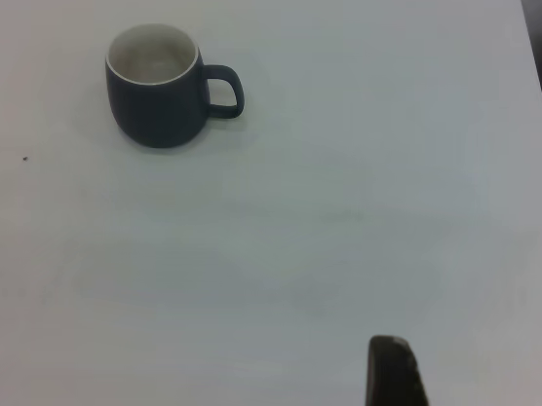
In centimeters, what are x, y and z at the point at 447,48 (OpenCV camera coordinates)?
(18.8, -16.5, 63.7)

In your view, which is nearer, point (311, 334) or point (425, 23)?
point (311, 334)

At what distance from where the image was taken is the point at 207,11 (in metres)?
0.656

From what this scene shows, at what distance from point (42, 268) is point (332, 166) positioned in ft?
0.886

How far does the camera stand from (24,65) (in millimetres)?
609

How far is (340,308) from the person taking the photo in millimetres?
484

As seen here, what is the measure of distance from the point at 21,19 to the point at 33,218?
0.248 m

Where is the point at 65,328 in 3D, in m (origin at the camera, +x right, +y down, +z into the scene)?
(-0.162, 0.100, 0.471)

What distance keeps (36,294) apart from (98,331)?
0.205 feet

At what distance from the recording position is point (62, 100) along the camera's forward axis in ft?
1.927

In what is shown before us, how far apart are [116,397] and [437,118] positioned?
389 millimetres

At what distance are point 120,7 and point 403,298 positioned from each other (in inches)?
17.03

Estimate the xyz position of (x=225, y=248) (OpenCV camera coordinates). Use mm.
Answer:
(-39, 40, 509)

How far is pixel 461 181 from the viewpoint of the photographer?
1.806 feet

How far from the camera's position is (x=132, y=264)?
50.0 cm

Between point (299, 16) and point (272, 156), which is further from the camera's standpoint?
point (299, 16)

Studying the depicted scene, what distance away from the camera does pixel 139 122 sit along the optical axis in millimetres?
537

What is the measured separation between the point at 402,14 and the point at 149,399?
479 mm

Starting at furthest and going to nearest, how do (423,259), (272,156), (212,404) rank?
(272,156) → (423,259) → (212,404)

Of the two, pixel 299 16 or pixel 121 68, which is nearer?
pixel 121 68

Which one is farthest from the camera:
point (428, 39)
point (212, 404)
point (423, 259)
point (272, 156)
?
point (428, 39)

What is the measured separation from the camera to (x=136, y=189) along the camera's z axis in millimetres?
538

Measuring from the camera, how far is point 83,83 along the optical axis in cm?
60.0
